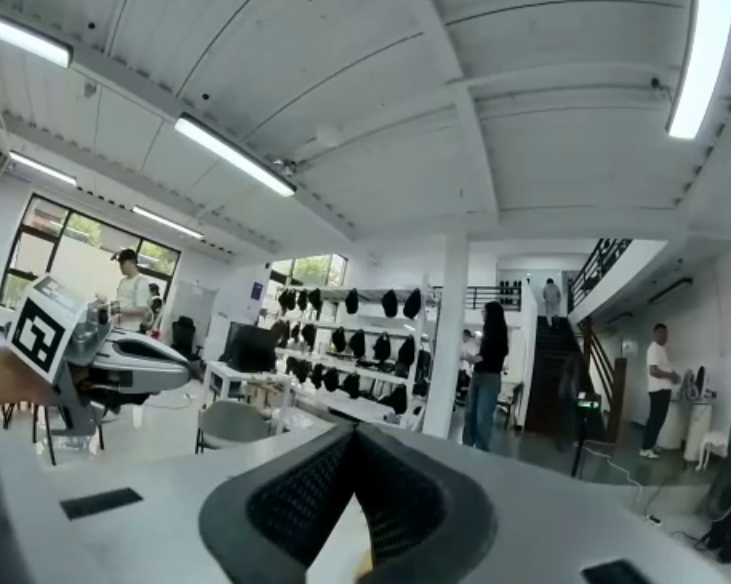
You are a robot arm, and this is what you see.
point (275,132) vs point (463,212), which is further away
point (463,212)
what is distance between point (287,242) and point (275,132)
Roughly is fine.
2.7 m
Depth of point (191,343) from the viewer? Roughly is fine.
4.5 m
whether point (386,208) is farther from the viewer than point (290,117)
yep
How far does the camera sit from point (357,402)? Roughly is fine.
2.4 m
